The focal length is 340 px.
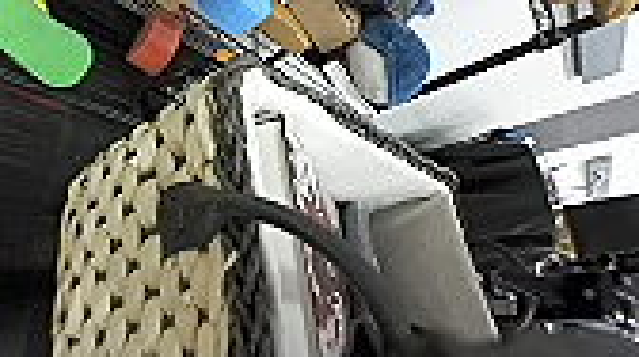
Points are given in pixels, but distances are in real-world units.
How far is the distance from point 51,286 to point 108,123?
15.0cm

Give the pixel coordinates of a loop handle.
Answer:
(195,214)

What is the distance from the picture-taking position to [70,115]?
296 millimetres

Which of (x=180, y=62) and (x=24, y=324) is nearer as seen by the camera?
(x=24, y=324)

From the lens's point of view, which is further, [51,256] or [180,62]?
[180,62]

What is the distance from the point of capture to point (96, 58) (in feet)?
1.062

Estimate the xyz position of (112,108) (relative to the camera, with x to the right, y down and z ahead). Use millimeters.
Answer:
(-195, -77, 326)

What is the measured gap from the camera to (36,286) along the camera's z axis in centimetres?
25.4

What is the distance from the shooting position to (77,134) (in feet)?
0.977

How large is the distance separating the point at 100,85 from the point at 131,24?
8.5cm

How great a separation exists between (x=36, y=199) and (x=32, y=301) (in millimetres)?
78

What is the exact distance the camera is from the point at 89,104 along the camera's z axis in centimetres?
31.0

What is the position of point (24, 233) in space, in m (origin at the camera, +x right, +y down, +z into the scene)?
(-0.219, 0.034, 0.255)

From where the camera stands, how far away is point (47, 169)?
0.901ft

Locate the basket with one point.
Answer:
[138,252]

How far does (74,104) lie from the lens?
0.983 feet

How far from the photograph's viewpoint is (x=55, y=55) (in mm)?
280

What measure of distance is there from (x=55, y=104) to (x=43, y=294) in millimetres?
156
